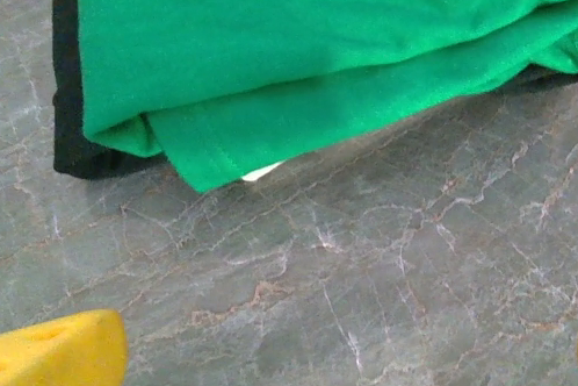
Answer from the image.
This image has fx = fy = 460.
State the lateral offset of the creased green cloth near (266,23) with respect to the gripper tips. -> Left: 3.0 centimeters.
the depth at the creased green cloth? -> 15.9 centimeters.
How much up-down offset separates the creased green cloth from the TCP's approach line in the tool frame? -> Up: 4.6 centimeters.
